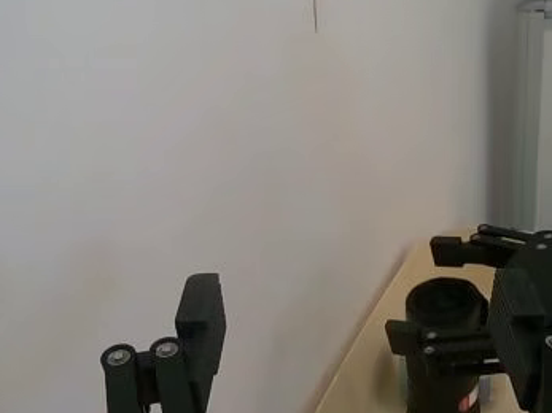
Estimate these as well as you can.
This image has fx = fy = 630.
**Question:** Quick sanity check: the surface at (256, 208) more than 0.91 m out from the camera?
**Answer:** nope

